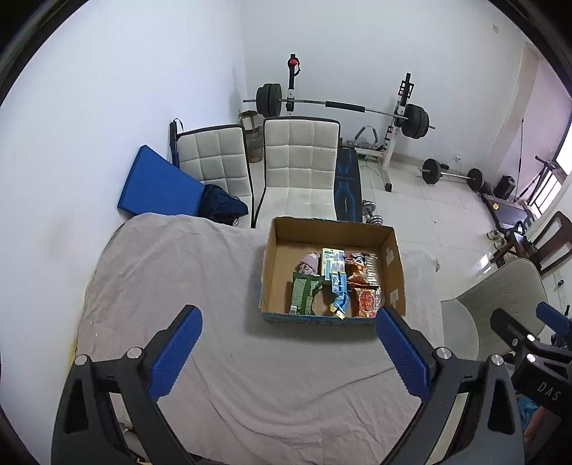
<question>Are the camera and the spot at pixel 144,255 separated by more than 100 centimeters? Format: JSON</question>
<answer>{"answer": false}</answer>
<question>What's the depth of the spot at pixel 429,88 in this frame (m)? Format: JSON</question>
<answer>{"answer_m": 1.355}</answer>
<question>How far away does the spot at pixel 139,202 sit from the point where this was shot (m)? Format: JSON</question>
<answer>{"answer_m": 0.709}</answer>
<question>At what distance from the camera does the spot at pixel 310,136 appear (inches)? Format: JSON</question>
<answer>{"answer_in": 39.4}</answer>
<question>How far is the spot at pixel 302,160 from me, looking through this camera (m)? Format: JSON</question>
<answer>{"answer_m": 1.105}</answer>
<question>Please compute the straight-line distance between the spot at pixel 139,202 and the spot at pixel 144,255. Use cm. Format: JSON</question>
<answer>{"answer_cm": 26.7}</answer>
